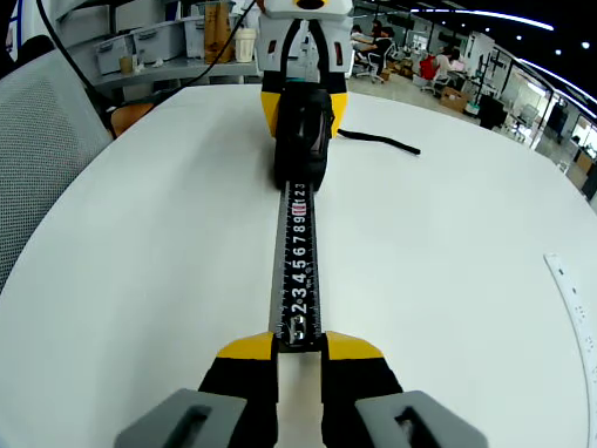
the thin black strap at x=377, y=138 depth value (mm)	309
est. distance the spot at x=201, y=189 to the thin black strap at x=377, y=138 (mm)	233
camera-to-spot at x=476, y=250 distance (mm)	186
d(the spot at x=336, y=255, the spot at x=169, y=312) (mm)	118
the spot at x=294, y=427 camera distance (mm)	93
